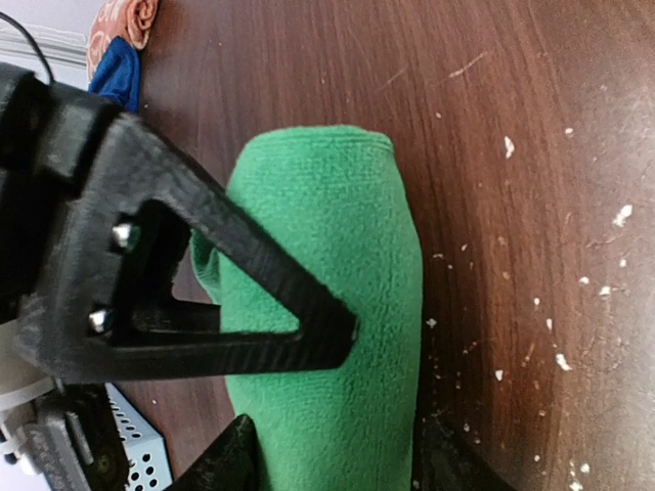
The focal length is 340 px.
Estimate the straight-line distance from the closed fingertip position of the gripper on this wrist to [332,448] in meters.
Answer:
0.013

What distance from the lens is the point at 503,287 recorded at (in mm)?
98

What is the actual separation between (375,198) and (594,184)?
66mm

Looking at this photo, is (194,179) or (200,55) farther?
(200,55)

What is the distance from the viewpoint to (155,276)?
0.344ft

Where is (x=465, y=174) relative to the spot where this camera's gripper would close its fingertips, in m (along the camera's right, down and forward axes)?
(0.041, -0.079, 0.011)

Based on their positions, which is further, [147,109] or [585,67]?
[147,109]

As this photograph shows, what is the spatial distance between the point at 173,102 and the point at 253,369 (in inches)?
8.98

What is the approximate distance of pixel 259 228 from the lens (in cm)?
7.6

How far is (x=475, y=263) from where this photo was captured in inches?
4.06

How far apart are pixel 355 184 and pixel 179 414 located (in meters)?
0.241

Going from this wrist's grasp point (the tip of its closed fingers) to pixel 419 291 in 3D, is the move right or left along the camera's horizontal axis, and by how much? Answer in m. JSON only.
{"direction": "right", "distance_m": 0.022}

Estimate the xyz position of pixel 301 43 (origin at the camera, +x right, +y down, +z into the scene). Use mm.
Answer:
(-17, -103, 145)

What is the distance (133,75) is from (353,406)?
0.358 meters

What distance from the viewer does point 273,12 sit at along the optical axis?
6.18 inches

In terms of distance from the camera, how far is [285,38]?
0.152 metres

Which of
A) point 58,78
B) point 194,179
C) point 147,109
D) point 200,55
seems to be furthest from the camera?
point 58,78

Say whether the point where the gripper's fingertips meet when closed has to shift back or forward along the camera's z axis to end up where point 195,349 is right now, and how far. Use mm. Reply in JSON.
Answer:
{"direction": "back", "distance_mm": 19}

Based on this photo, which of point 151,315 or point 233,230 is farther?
point 151,315

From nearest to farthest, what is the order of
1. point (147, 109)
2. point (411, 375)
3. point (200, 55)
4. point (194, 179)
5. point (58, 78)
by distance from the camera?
1. point (194, 179)
2. point (411, 375)
3. point (200, 55)
4. point (147, 109)
5. point (58, 78)

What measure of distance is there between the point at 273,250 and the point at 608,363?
0.329 ft

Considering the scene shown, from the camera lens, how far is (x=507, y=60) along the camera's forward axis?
0.301 feet

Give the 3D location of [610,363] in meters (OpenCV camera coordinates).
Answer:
(0.081, 0.032, 0.076)

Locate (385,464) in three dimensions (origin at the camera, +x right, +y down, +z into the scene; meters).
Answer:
(0.014, 0.060, 0.086)

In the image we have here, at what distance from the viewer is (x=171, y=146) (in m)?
0.064

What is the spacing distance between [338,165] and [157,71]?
276 mm

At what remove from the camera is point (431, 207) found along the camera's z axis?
0.111 metres
